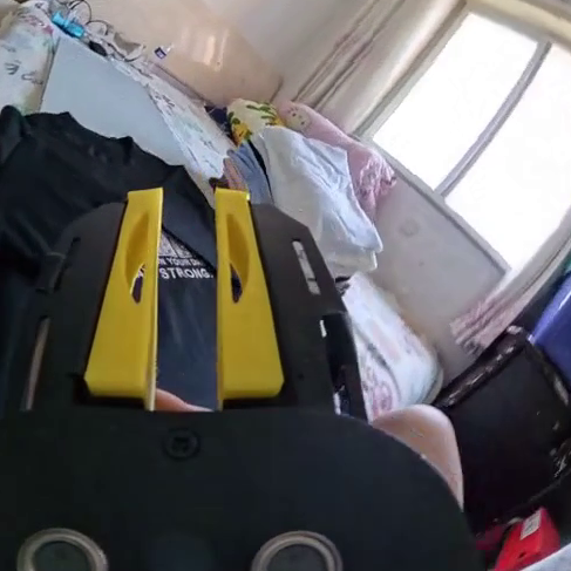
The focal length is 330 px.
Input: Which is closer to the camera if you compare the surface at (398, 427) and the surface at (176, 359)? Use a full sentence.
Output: The surface at (398, 427) and the surface at (176, 359) differ in depth, and the closer of them is the surface at (176, 359).
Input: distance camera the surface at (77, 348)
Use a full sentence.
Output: The image puts the surface at (77, 348) at a depth of 6.4 cm.
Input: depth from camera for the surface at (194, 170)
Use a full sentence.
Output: The camera is separated from the surface at (194, 170) by 87.6 cm.
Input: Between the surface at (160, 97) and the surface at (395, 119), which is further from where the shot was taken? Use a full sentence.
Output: Comparing how far the surface at (395, 119) and the surface at (160, 97) are from the camera, the farther is the surface at (395, 119).
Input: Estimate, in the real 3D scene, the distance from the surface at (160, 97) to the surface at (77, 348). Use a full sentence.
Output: The Euclidean distance from the surface at (160, 97) to the surface at (77, 348) measures 162.0 cm.
